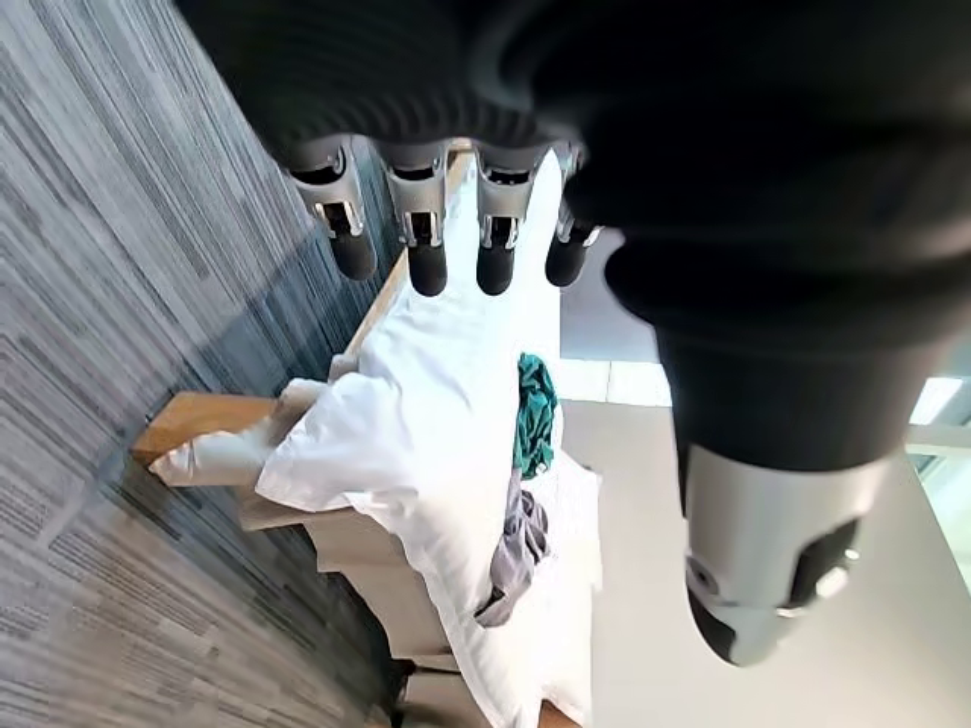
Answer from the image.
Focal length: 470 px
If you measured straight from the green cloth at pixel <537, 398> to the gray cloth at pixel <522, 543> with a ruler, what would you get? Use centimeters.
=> 27.0 centimeters.
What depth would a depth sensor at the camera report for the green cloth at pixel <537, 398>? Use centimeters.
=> 91.3 centimeters.
